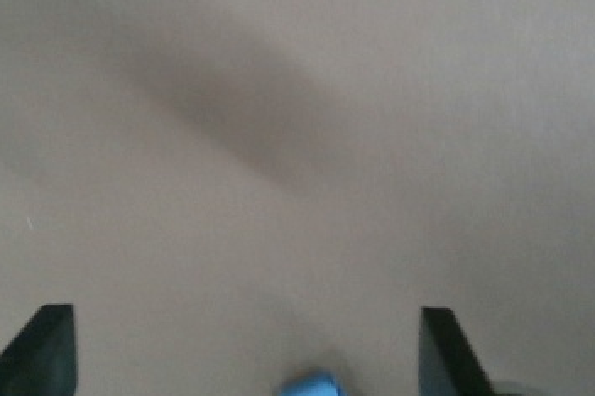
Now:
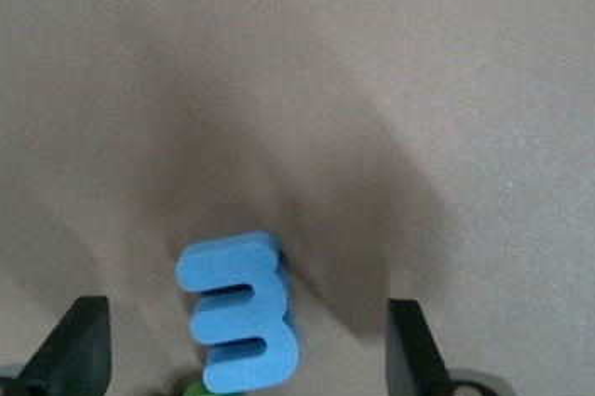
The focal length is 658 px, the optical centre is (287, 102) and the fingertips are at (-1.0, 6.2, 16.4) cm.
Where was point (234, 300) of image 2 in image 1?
out of view
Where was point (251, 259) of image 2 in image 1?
out of view
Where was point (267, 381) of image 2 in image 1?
out of view
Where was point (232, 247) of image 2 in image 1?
[310, 393]
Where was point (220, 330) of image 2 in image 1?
out of view
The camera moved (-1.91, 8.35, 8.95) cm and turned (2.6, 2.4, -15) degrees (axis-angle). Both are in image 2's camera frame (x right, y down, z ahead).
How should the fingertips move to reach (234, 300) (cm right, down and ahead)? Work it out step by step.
Same point in image 1: out of view, so can't triangulate
Depth ≈ 15.2 cm
Right of the camera = (x - centre x) × depth / focal length = (234 - 287) × 15.2 / 658 = -1.2 cm
Down from the camera = (y - centre y) × depth / focal length = (300 - 102) × 15.2 / 658 = 4.6 cm
From the fingertips = (right, down, depth) - fingertips = (-1.2, 4.6, 15.2) - (-1.0, 6.2, 16.4) = (-0.2, -1.6, -1.2) cm
Between the fingers? maybe
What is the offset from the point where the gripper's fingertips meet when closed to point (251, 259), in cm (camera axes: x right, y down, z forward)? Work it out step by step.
Same point in image 1: out of view, so can't triangulate
Depth ≈ 14.8 cm
Right of the camera = (x - centre x) × depth / focal length = (251 - 287) × 14.8 / 658 = -0.8 cm
Down from the camera = (y - centre y) × depth / focal length = (259 - 102) × 14.8 / 658 = 3.5 cm
From the fingertips = (right, down, depth) - fingertips = (-0.8, 3.5, 14.8) - (-1.0, 6.2, 16.4) = (0.2, -2.7, -1.6) cm
Between the fingers? no
